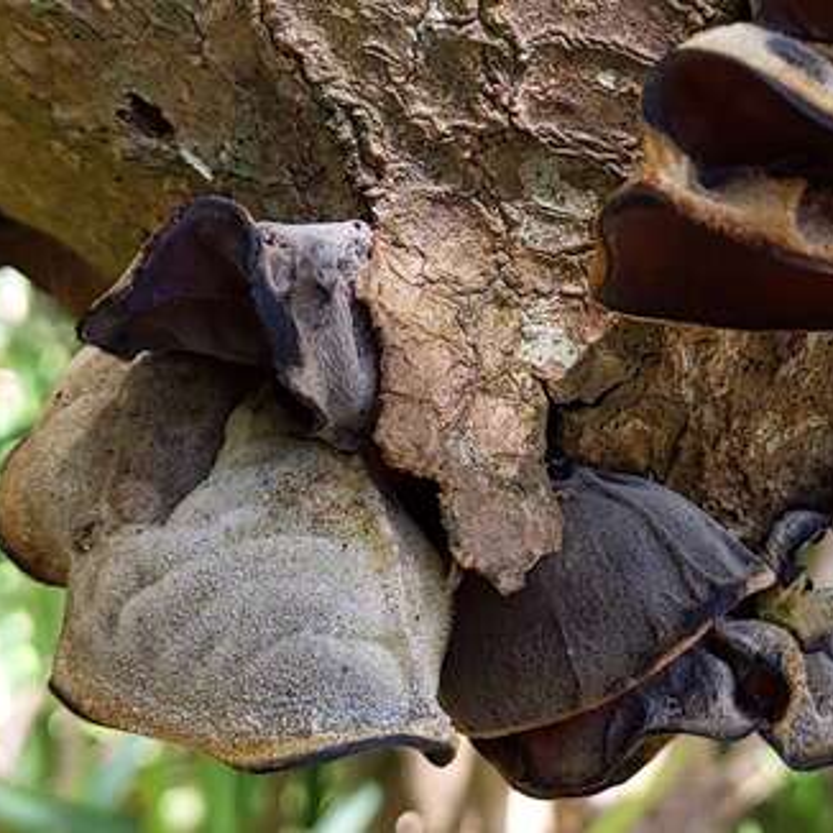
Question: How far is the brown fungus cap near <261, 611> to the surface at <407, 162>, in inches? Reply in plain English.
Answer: approx 3.0 inches

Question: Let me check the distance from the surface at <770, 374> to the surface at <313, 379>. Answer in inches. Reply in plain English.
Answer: I'd say 3.6 inches.

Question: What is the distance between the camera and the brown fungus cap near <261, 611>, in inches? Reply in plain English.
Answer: It's roughly 14.3 inches from the lens.

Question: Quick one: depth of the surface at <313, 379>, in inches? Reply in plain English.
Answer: It's roughly 14.4 inches from the lens.

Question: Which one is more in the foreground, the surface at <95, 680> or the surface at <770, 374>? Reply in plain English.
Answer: The surface at <95, 680> is closest.

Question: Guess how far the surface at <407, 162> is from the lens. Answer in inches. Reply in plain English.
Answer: The depth is 15.5 inches.

